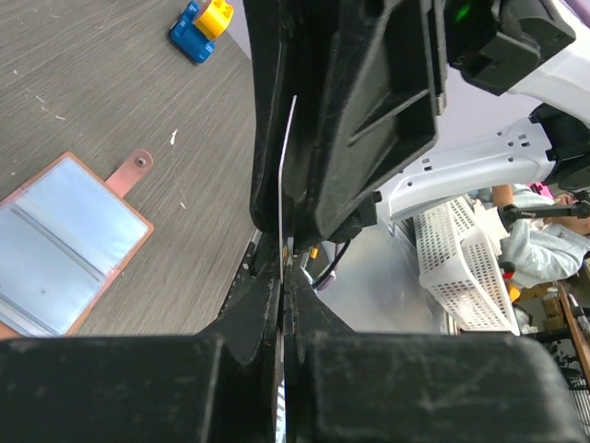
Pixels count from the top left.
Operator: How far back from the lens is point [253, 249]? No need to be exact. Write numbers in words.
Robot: Fifty centimetres
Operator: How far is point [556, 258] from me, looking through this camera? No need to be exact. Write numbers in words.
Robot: One hundred forty-one centimetres
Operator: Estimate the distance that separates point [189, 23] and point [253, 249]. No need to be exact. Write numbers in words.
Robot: Thirty-one centimetres
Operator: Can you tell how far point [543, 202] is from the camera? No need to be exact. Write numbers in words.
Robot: One hundred forty-four centimetres
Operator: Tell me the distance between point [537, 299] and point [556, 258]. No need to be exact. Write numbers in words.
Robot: Two hundred eighty-nine centimetres
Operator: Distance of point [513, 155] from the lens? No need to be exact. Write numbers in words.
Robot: Forty-four centimetres
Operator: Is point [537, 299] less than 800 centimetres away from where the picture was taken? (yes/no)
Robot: Yes
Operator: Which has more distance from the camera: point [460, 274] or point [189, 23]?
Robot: Point [460, 274]
